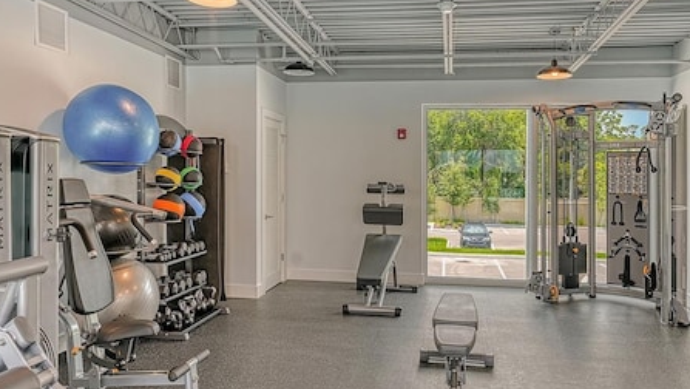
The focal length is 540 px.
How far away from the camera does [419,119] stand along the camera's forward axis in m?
7.50

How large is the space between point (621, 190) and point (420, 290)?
2.86 m

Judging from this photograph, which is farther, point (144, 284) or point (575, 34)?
point (575, 34)

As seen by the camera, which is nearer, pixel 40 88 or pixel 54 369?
pixel 54 369

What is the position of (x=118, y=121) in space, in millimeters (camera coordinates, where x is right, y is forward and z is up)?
(-1644, 3992, 537)

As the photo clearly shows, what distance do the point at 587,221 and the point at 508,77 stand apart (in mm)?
2211

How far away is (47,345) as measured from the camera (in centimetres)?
212

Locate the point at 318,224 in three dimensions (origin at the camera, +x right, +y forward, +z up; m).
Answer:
(-0.37, 7.78, -0.43)

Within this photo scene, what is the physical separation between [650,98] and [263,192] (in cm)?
530

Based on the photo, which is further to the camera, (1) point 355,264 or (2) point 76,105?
(1) point 355,264

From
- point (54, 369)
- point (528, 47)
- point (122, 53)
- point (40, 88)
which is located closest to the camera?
point (54, 369)

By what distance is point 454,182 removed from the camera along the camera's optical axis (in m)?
7.70

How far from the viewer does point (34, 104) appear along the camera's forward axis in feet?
14.0

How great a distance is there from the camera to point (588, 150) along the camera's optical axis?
6532mm

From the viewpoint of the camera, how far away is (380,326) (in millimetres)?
5494

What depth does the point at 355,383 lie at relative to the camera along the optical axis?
13.1 ft

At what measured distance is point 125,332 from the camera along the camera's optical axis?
3416mm

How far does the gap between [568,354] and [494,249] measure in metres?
3.15

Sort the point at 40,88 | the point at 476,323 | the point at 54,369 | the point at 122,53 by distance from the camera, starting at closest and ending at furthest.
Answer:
the point at 54,369, the point at 476,323, the point at 40,88, the point at 122,53

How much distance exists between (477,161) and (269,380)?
474 cm

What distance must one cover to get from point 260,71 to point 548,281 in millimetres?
4430

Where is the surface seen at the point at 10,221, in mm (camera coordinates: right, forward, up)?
(-1714, 2863, -136)

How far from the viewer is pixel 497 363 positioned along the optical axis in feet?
14.3
